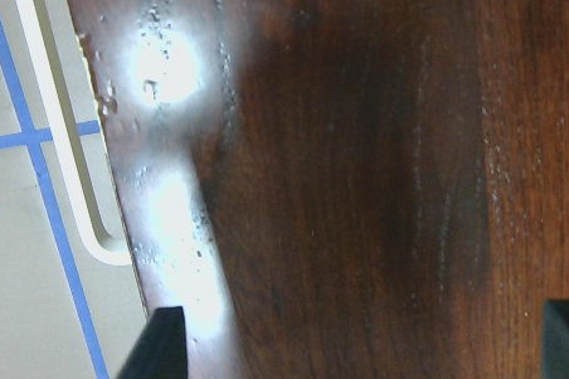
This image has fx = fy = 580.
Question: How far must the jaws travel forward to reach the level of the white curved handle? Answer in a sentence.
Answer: The white curved handle lies ahead of the gripper tips, along the gripper axis, by 123 millimetres.

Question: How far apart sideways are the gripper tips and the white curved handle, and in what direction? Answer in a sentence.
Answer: In the left-right direction, the white curved handle is displaced from the claw by 116 millimetres left.

